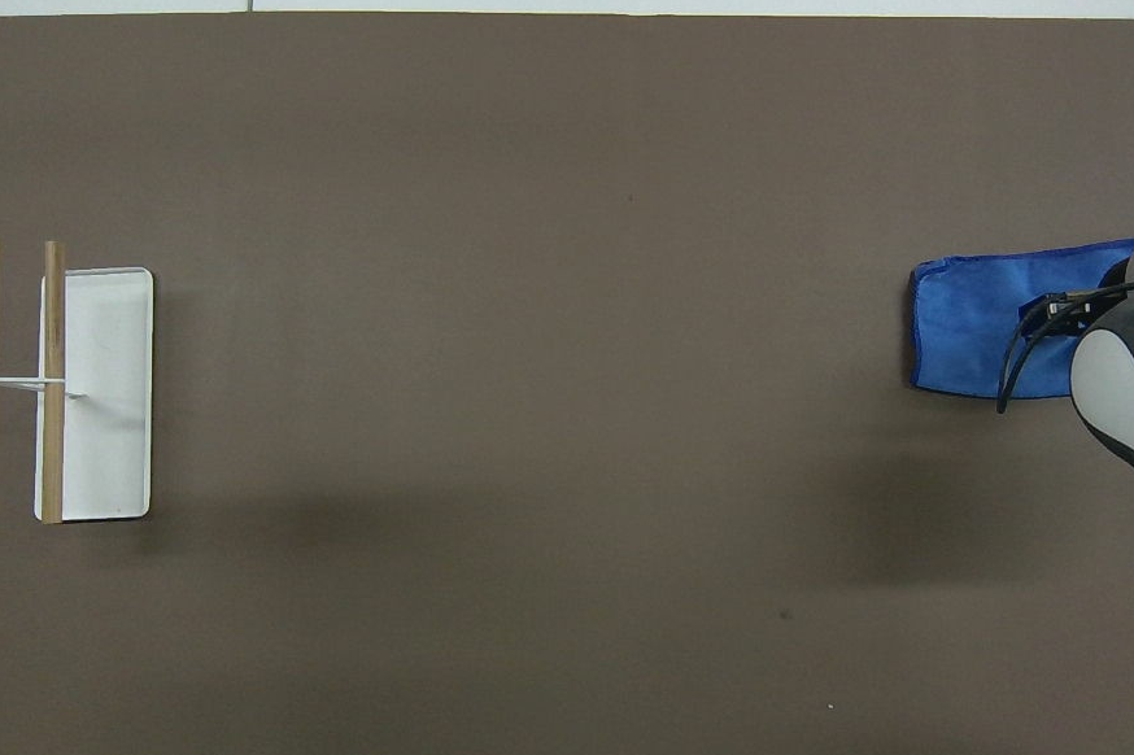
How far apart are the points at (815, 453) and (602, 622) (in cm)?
25.7
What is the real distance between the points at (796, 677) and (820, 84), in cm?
57.7
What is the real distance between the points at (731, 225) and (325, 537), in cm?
49.5
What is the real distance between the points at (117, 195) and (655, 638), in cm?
68.2
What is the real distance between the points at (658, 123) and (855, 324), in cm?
27.8
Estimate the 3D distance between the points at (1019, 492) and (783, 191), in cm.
36.7
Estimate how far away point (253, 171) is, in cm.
87.9
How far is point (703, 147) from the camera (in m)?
0.88
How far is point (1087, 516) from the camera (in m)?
0.84
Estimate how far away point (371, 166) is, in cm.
88.3
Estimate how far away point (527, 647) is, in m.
0.83
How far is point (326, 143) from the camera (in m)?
0.89
